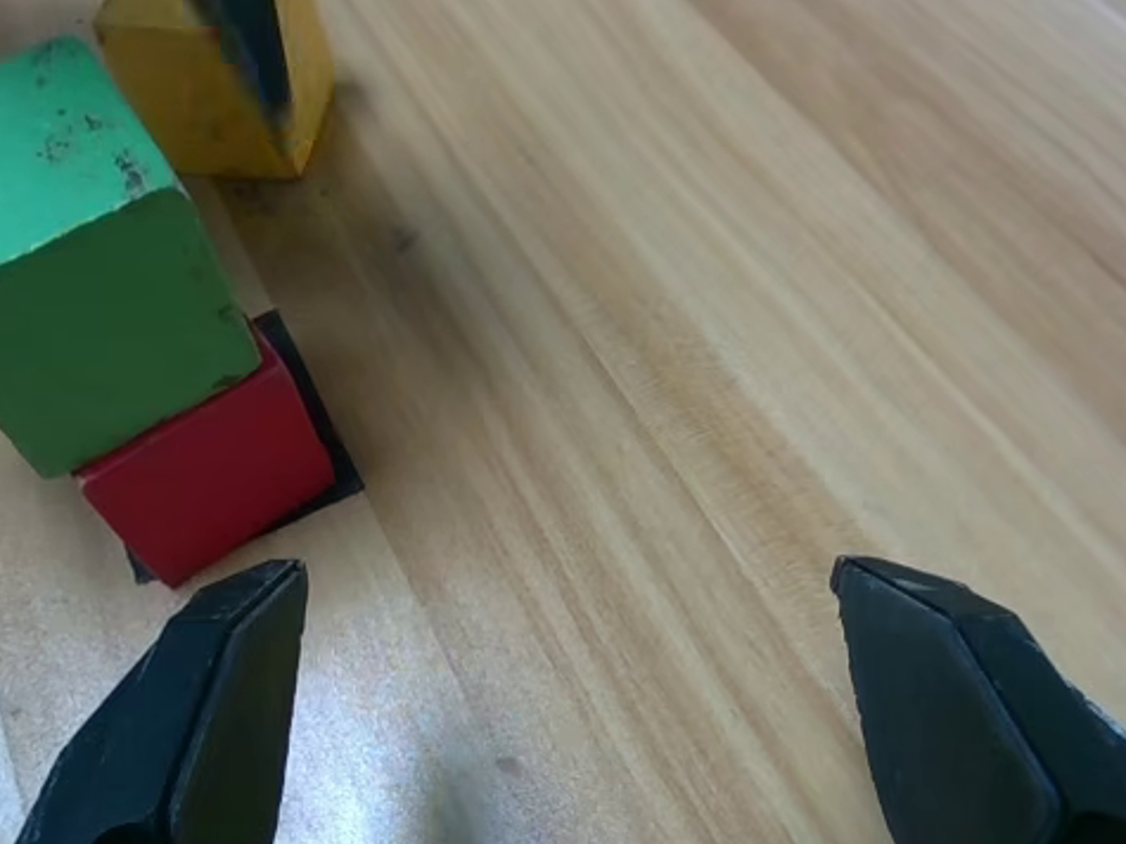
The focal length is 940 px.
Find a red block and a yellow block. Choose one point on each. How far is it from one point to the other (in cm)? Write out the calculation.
Red block: at (216, 472), depth ≈ 17.0 cm
Yellow block: at (238, 117), depth ≈ 22.5 cm
Difference in the image plane ≈ 9.2 cm
Depth difference = 22.5 − 17.0 = 5.5 cm
Distance = √(difference in the image plane² + depth difference²) = √(9.2² + 5.5²) = 10.7 cm
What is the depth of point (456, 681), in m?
0.171
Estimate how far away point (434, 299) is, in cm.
21.6
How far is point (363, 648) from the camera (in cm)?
17.6
